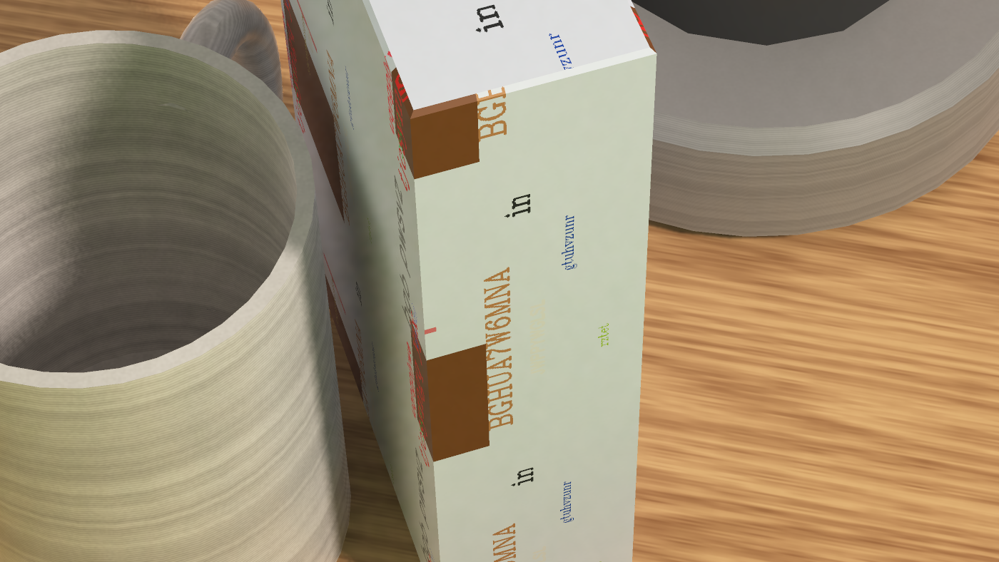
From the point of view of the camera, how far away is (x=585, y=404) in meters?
0.464

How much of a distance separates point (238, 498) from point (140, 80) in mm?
76

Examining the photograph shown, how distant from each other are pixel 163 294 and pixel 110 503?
0.083 meters

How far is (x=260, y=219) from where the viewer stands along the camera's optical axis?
1.624ft

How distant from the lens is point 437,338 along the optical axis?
433mm

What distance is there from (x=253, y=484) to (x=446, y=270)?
0.233ft

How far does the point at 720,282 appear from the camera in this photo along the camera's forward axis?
559 millimetres

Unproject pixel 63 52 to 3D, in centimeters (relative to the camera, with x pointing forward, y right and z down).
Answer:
(47.0, -7.6, -4.0)

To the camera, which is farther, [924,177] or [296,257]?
[924,177]

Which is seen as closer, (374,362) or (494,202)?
(494,202)

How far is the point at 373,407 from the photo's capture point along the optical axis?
20.75 inches

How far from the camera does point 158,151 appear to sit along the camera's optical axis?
49.3 centimetres

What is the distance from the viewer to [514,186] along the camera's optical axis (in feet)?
1.338

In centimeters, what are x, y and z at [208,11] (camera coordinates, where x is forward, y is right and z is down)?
(49.1, -5.3, -4.9)

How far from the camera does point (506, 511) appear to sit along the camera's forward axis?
1.588 feet

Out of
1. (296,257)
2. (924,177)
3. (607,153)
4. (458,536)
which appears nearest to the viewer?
(607,153)

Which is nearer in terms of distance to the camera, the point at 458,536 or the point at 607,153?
the point at 607,153

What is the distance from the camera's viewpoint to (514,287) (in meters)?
0.429

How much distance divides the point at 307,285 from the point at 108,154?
0.063m

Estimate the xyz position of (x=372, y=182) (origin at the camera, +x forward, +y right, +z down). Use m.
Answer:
(0.443, -0.021, -0.016)

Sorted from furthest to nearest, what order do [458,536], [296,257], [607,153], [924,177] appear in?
[924,177], [458,536], [296,257], [607,153]

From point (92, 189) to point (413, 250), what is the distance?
10.5 centimetres

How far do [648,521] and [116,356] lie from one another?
0.113 meters
